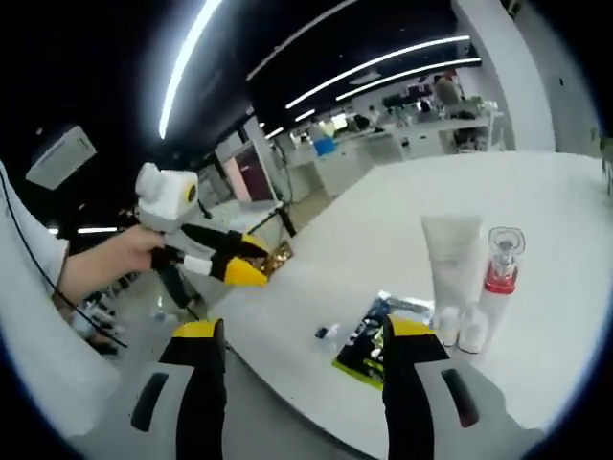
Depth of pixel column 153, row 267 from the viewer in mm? Maybe 234 millimetres.
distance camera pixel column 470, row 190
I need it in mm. It's 474 millimetres away.
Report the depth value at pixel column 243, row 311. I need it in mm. 475 millimetres, roughly.
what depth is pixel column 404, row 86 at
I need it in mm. 3436 millimetres or so.
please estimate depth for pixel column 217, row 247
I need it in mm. It's 270 millimetres away.
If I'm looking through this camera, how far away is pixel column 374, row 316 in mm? Depth: 303 millimetres.
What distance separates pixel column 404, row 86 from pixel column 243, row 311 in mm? Roughly 5314 millimetres.
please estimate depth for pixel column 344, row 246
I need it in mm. Roughly 549 millimetres.
